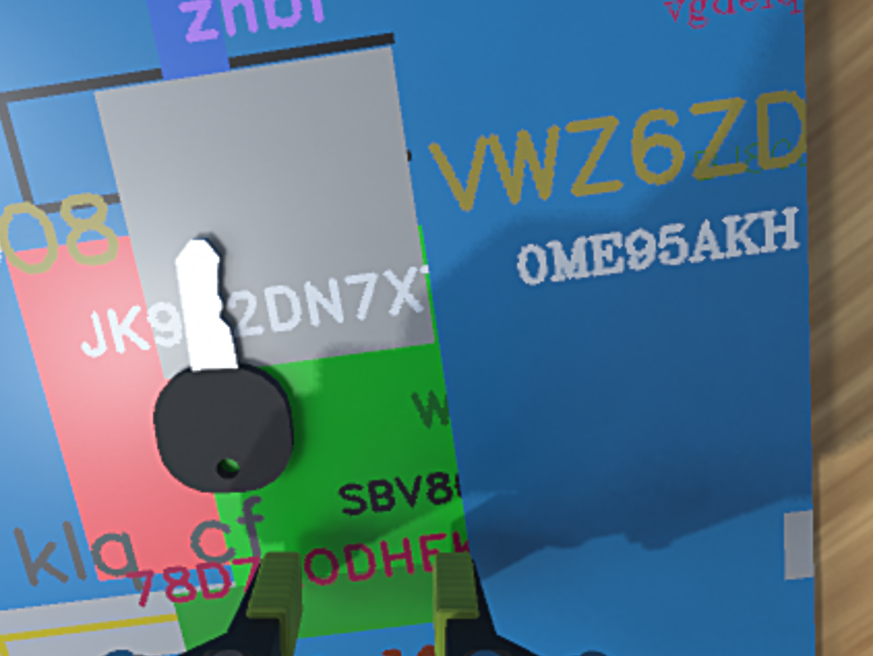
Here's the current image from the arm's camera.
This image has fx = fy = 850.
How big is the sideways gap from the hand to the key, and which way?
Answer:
My estimate is 0.025 m left.
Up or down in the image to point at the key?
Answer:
In the picture, up.
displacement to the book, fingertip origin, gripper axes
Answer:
That's 0.006 m right, 0.067 m up and 0.005 m forward.
